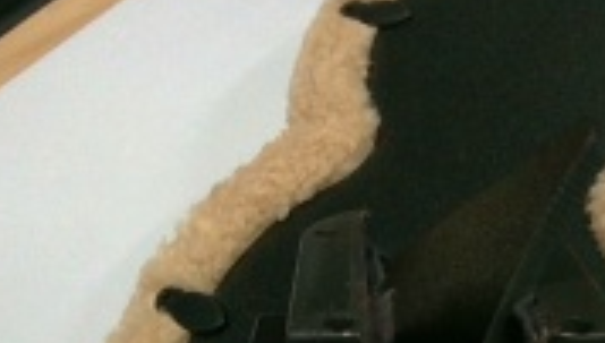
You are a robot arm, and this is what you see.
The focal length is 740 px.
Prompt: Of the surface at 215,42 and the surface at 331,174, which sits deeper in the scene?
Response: the surface at 215,42

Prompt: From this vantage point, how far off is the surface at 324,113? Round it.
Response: about 7 inches

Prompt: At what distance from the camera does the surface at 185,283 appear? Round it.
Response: about 6 inches

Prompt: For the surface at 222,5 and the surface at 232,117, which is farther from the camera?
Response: the surface at 222,5

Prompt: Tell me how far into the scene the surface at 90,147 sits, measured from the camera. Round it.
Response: about 12 inches

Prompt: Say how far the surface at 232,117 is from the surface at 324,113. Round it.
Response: about 5 inches

